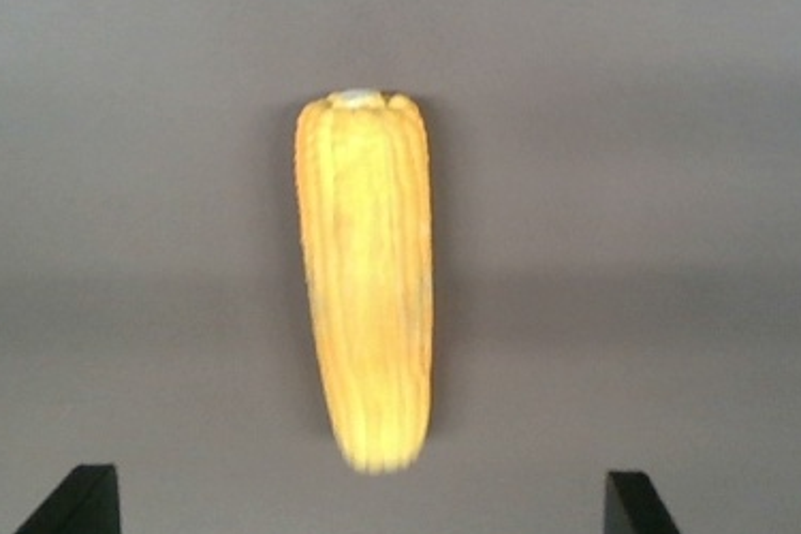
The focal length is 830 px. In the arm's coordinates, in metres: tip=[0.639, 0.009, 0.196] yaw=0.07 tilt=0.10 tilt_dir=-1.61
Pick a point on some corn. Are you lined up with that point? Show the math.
Corn: pixel (366, 283)
Going straight down, the gripper lands at: (395, 262)
Offset right in the picture ≈ -0.012 m
Offset up in the picture ≈ -0.007 m
Picture right, in the arm's axes = (cos(yaw), sin(yaw)) = (cos(0.07), sin(0.07)) = (0.998, 0.070)
Picture up, in the arm's axes = (-sin(yaw), cos(yaw)) = (-0.070, 0.998)
Move = offset right × picture right + offset up × picture up = -0.012 × (0.998, 0.070) + (-0.007) × (-0.070, 0.998) = (-0.011, -0.008) m
New position = tip + move = (0.639, 0.009) + (-0.011, -0.008) = (0.628, 0.001) m
Distance to move = √((-0.011)² + (-0.008)²) = 0.014 m
Lined up (within 0.02 m)? 0.014 < 0.02, so yes
